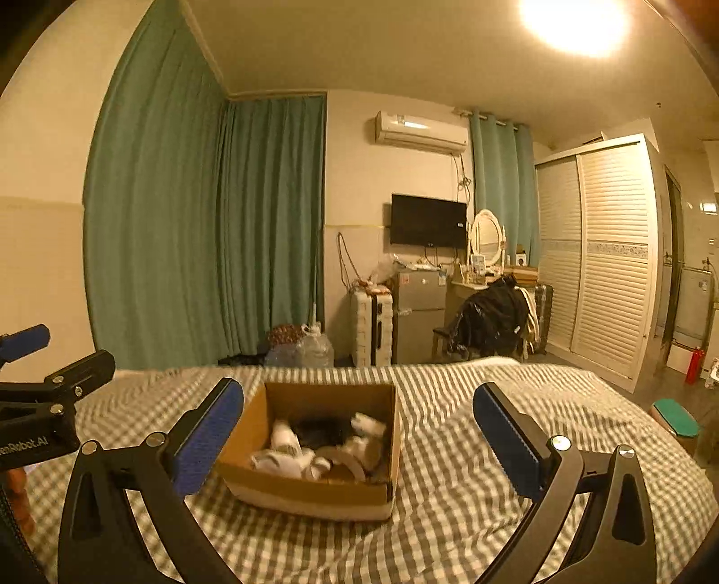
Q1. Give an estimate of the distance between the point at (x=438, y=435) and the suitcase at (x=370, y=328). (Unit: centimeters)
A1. 158

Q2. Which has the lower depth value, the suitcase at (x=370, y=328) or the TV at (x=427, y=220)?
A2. suitcase

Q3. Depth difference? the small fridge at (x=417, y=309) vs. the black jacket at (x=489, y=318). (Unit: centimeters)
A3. 72

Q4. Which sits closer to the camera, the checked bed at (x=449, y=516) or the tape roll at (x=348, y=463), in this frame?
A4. checked bed

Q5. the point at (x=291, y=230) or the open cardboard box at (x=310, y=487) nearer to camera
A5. open cardboard box at (x=310, y=487)

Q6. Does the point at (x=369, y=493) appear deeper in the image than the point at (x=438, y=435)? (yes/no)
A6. No.

